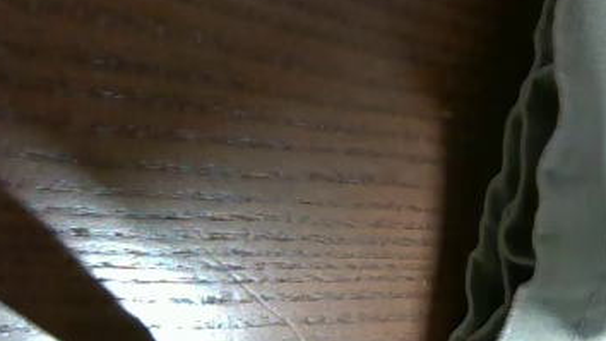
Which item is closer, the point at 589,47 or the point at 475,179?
the point at 589,47

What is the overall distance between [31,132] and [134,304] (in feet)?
0.103

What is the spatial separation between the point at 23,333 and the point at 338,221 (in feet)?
0.171

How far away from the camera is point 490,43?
0.101 meters

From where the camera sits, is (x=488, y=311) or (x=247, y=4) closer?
(x=247, y=4)

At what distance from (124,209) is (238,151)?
0.063ft

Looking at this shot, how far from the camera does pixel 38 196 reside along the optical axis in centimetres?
8.5

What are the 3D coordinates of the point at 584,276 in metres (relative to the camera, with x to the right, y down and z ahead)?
(0.050, 0.019, 0.092)

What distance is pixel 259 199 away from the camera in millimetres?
96

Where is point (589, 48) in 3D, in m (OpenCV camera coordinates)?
(0.046, -0.020, 0.084)

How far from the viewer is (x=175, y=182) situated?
90mm

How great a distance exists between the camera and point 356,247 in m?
0.106

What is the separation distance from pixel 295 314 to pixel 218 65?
49 millimetres

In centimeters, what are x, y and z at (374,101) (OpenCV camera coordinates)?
(1.3, -1.2, 9.7)

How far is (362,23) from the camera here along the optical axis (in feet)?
0.299

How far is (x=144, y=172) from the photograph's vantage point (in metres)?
0.088

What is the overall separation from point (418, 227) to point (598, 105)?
0.136 ft

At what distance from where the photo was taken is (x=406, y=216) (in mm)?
108

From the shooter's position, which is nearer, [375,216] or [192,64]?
[192,64]

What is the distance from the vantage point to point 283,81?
90mm

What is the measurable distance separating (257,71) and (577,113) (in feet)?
0.172
